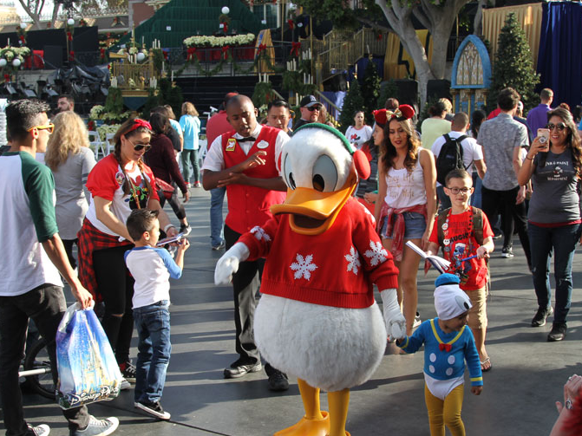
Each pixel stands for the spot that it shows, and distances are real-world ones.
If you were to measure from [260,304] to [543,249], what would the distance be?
3052mm

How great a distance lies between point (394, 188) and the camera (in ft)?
19.4

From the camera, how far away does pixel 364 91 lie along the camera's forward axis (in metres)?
23.0

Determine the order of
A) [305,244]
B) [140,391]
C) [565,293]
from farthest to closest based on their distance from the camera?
1. [565,293]
2. [140,391]
3. [305,244]

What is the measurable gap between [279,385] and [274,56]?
2404 centimetres

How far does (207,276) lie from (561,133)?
4.14m

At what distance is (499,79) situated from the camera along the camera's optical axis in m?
16.7

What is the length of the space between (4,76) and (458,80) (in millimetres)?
21880

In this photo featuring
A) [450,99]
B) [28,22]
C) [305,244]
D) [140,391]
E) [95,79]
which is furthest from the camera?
[28,22]

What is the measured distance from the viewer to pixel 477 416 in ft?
15.3

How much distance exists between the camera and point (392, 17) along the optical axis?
75.8ft

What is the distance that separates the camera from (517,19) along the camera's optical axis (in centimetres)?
1763

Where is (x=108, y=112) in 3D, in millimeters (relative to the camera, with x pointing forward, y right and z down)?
(23250, -5675, -3296)

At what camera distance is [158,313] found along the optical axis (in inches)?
185

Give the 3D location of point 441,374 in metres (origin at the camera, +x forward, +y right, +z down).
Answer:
(3.99, 0.81, 0.85)

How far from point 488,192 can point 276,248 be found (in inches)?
182

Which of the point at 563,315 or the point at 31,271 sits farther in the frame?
the point at 563,315

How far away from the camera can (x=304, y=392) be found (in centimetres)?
435

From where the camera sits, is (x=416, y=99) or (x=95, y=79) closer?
(x=416, y=99)

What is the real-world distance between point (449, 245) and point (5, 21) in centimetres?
6779

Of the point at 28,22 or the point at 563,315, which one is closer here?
the point at 563,315

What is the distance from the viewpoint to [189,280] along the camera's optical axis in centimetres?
822

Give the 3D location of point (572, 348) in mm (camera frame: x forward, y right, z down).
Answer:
(5857, 2231, 1037)
